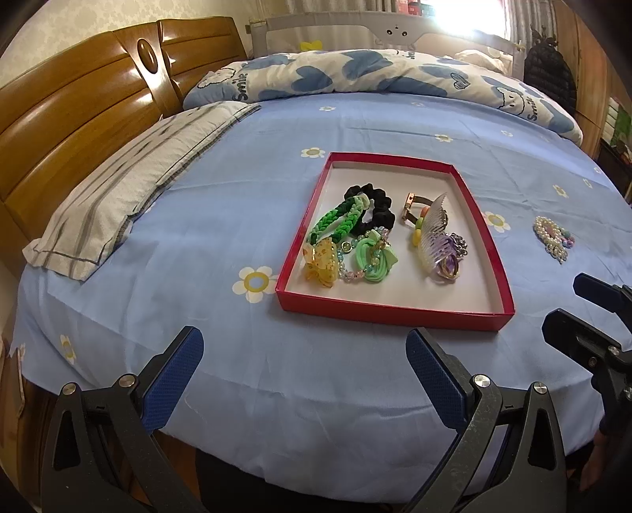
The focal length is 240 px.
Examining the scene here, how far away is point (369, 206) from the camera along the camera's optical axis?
29.3cm

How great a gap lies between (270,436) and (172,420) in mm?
88

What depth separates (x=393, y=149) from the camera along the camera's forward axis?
1.378 feet

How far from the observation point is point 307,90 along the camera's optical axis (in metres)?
0.75

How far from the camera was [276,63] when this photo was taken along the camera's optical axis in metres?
0.74

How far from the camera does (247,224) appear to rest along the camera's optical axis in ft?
1.00

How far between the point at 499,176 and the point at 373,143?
270 mm

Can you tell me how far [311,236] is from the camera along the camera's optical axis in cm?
25.9

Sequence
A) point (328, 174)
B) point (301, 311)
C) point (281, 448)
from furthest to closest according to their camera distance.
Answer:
point (328, 174) > point (301, 311) > point (281, 448)

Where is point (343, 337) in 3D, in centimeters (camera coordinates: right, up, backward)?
(3.1, -6.3, -19.0)

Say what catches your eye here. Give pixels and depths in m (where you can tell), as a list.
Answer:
- clear comb (433, 229)
- green braided band (336, 221)
- striped pillow (130, 190): 0.361 m
- shallow red box (494, 253): 0.200 m
- blue-and-white duvet (375, 75): 0.689 m
- wooden headboard (79, 118)

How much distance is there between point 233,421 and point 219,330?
0.273ft

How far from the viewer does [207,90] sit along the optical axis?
0.71 metres

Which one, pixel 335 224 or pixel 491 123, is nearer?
pixel 335 224

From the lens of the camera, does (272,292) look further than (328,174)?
No

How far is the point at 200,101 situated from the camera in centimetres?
72.1

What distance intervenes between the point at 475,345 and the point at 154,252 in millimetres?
385

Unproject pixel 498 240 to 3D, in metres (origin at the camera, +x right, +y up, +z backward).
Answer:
(0.249, 0.026, -0.243)
